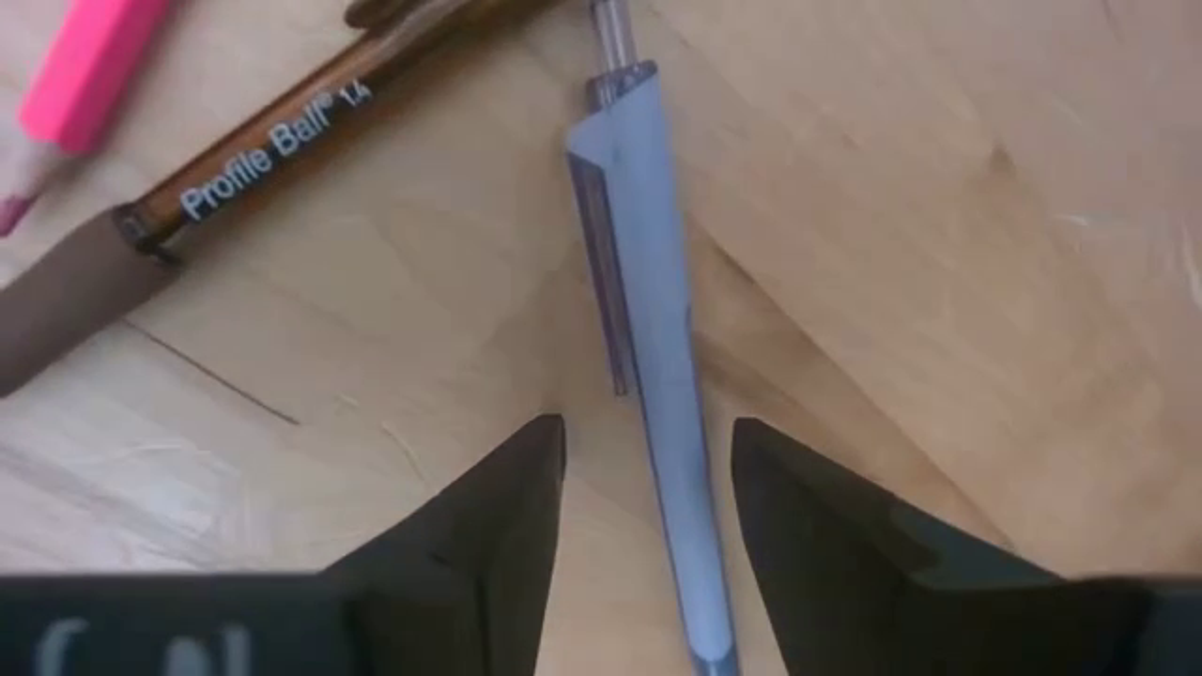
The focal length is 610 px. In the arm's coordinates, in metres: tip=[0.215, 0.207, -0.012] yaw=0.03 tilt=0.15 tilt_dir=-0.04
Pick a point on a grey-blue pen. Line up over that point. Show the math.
Grey-blue pen: pixel (654, 357)
Where the gripper would land: (660, 443)
Error right in the image ~ -0.002 m
Error up in the image ~ 0.018 m
Image right, in the arm's axes = (cos(yaw), sin(yaw)) = (cos(0.03), sin(0.03)) = (1.000, 0.030)
Image up, in the arm's axes = (-sin(yaw), cos(yaw)) = (-0.030, 1.000)
Move = error right * image right + error up * image up = -0.002 * (1.000, 0.030) + 0.018 * (-0.030, 1.000) = (-0.003, 0.018) m
New position = tip + move = (0.215, 0.207) + (-0.003, 0.018) = (0.212, 0.225) m
Distance to move = sqrt((-0.003)**2 + 0.018**2) = 0.018 m
Already lined up (within 0.02 m)? 0.018 < 0.02, so yes
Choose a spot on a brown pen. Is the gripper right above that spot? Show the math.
Brown pen: pixel (246, 160)
Where the gripper would land: (660, 443)
Error right in the image ~ -0.058 m
Error up in the image ~ 0.051 m
Image right, in the arm's axes = (cos(yaw), sin(yaw)) = (cos(0.03), sin(0.03)) = (1.000, 0.030)
Image up, in the arm's axes = (-sin(yaw), cos(yaw)) = (-0.030, 1.000)
Move = error right * image right + error up * image up = -0.058 * (1.000, 0.030) + 0.051 * (-0.030, 1.000) = (-0.060, 0.049) m
New position = tip + move = (0.215, 0.207) + (-0.060, 0.049) = (0.155, 0.256) m
Distance to move = sqrt((-0.060)**2 + 0.049**2) = 0.077 m
Lined up (within 0.02 m)? 0.077 >= 0.02, so no
